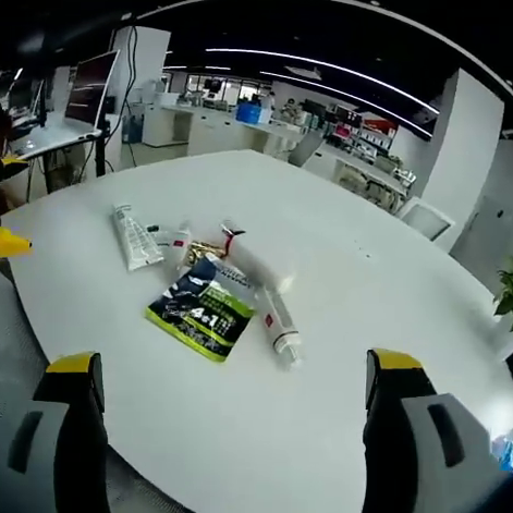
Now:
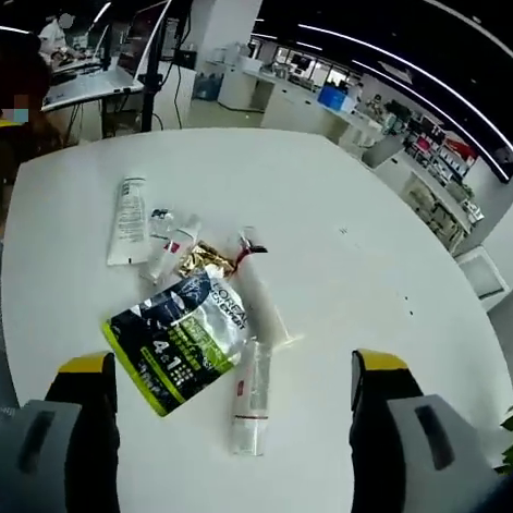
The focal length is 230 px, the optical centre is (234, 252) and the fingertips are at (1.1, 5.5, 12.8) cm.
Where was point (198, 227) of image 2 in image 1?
[188, 230]
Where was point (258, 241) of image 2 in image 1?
[237, 227]
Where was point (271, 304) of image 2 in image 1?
[263, 262]
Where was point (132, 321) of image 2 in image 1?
[168, 302]
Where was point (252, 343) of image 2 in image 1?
[261, 292]
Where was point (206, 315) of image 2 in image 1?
[220, 284]
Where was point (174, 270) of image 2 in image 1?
[184, 261]
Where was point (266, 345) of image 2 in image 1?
[272, 289]
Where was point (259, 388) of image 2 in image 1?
[283, 313]
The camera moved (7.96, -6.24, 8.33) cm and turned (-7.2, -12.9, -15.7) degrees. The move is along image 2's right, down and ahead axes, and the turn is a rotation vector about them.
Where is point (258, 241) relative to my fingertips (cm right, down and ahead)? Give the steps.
Same point in image 1: (237, 227)
Lens distortion: small
Corrected for the turn = (237, 227) rotated by (7.2, 12.9, 15.7) degrees = (301, 205)
Disparity in x = 301 - 258 = 43 px
Pixels from centre = 301 - 234 = 67 px
Depth = (focal length · move right - pixels from centre · move ahead) / disparity = (230 · 7.96 - 67 · 8.33) / 43 = (1830.8 - 558.11) / 43 = 1272.69 / 43 = 29.6 cm
Right of the camera = (x - centre x) · depth / focal length = (258 - 234) · 29.6 / 230 = 3.1 cm
Down from the camera = (y - centre y) · depth / focal length = (241 - 252) · 29.6 / 230 = -1.4 cm
Offset = (right, down, depth) - fingertips = (3.1, -1.4, 29.6) - (1.1, 5.5, 12.8) = (2.0, -6.9, 16.8) cm
If I closed now, would that point be between the fingertips? no
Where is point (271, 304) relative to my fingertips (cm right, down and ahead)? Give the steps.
Same point in image 1: (263, 262)
Lens distortion: small
Corrected for the turn = (263, 262) rotated by (7.2, 12.9, 15.7) degrees = (317, 248)
Disparity in y = 248 - 304 = -56 px
Pixels from centre = 248 - 252 = -4 px
Depth = (focal length · move down - pixels from centre · move ahead) / disparity = (230 · (-6.24) - (-4) · 8.33) / (-56) = (-1435.2 - (-33.32)) / (-56) = -1401.88 / (-56) = 25.0 cm
Right of the camera ≈ 4.1 cm
Down from the camera ≈ 5.9 cm
Offset = (right, down, depth) - fingertips = (4.1, 5.9, 25.0) - (1.1, 5.5, 12.8) = (3.0, 0.4, 12.2) cm
If I closed now, would that point be between the fingertips? no
